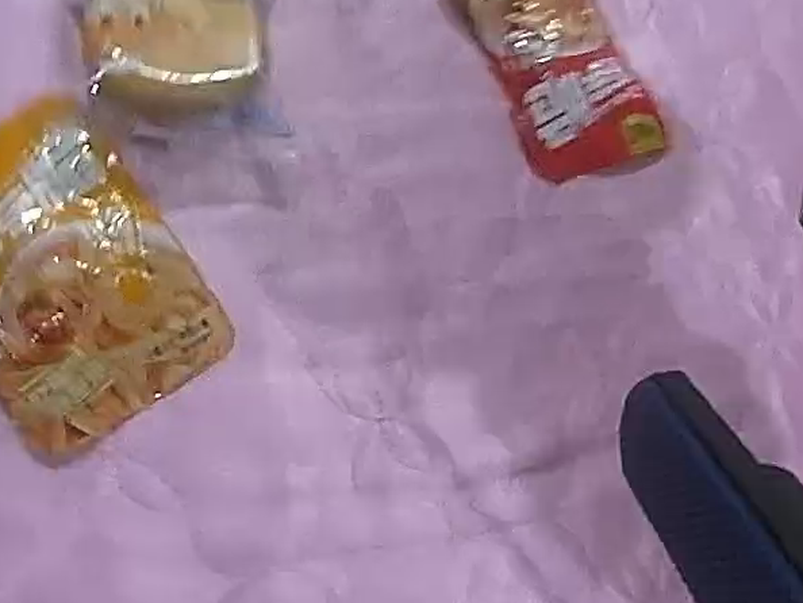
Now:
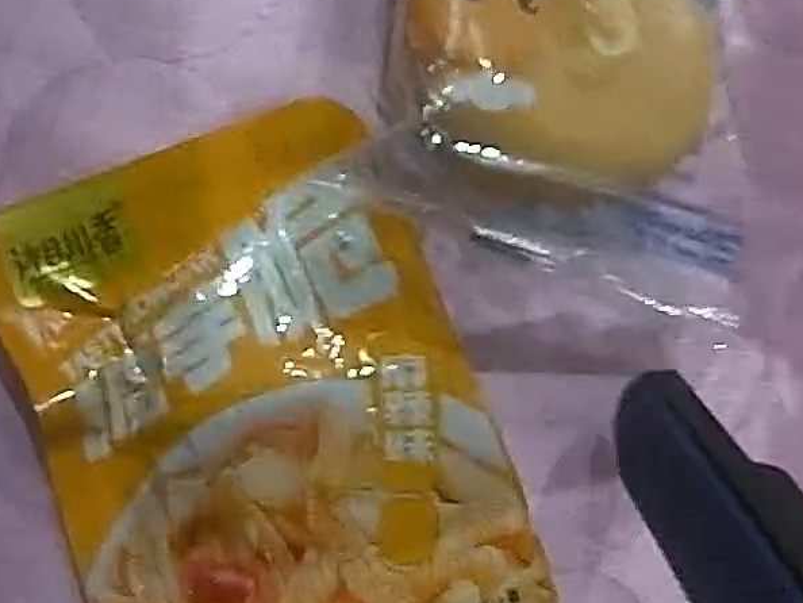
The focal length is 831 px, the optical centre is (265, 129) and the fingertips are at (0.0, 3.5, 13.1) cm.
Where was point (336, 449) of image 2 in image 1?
[88, 252]
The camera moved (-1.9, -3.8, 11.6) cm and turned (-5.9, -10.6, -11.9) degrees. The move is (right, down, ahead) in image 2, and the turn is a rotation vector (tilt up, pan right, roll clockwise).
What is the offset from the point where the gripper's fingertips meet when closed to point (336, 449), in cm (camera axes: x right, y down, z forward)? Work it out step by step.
Same point in image 1: (88, 252)
Lens distortion: noticeable, but triangulation still works here
With the camera's turn undone = (88, 252) rotated by (5.9, 10.6, 11.9) degrees = (232, 142)
Parallax in y = 142 - 449 = -307 px
Pixels from centre = 142 - 129 = 13 px
Depth = (focal length × move down - pixels from centre × move ahead) / parallax = (831 × (-3.8) - 13 × 11.6) / (-307) = (-3157.8 - 150.8) / (-307) = -3308.6 / (-307) = 10.8 cm
Right of the camera ≈ 1.0 cm
Down from the camera ≈ 4.4 cm
Offset = (right, down, depth) - fingertips = (1.0, 4.4, 10.8) - (0.0, 3.5, 13.1) = (1.0, 0.9, -2.3) cm
Is that point where the fingertips would close? yes
